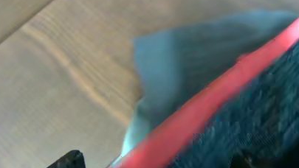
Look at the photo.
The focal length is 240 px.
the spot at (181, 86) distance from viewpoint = 17.2 centimetres
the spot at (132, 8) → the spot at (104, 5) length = 3.2 centimetres
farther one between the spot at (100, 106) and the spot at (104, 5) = the spot at (104, 5)
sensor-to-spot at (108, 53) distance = 25.2 centimetres
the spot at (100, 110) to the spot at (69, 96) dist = 3.4 centimetres
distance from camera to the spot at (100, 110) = 23.2 centimetres
